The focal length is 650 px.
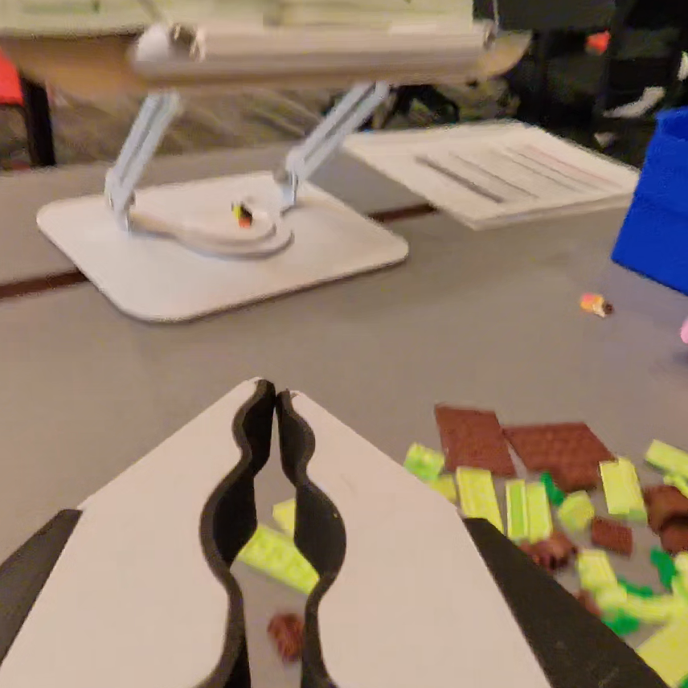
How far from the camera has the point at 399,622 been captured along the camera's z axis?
7.4cm

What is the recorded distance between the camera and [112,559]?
8.1 cm

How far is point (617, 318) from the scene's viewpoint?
0.464 meters

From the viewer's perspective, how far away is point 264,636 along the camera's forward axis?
0.686 feet

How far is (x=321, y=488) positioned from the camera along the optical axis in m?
0.100

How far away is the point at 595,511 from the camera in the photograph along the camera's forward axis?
29.6 centimetres

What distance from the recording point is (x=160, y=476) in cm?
9.9

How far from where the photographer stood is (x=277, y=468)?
0.925 feet
